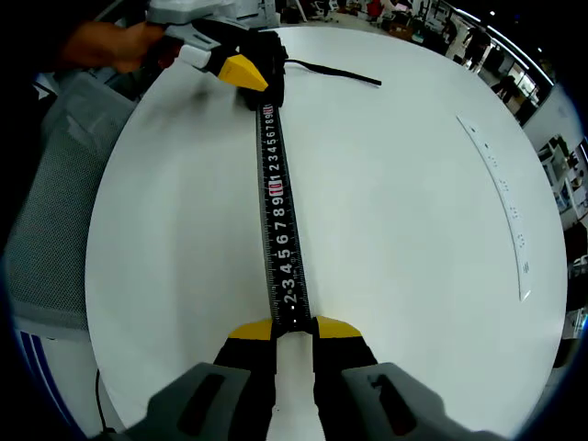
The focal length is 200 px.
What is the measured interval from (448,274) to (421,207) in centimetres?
6.5

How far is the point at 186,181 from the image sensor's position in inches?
6.22

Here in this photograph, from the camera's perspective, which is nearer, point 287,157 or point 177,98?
point 287,157

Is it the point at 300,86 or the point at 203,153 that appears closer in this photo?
the point at 203,153

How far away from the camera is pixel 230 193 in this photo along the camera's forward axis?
0.152 m

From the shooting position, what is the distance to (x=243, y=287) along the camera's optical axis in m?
0.129

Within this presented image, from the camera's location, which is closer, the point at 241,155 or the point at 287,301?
the point at 287,301

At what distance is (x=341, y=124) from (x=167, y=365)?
280 mm

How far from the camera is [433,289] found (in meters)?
0.124

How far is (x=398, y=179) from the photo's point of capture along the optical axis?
0.504 feet

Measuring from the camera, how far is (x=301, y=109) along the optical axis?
0.598ft

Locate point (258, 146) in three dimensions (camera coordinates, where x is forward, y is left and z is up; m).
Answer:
(0.155, 0.033, 0.069)

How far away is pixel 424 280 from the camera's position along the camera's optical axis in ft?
0.415

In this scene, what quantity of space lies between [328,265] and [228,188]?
101mm

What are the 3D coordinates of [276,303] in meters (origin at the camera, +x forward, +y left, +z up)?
(0.111, 0.013, -0.046)

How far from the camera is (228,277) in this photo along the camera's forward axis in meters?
0.131

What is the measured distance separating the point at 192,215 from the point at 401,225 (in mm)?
173

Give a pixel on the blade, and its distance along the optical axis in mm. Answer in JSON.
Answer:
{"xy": [277, 203], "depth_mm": 134}
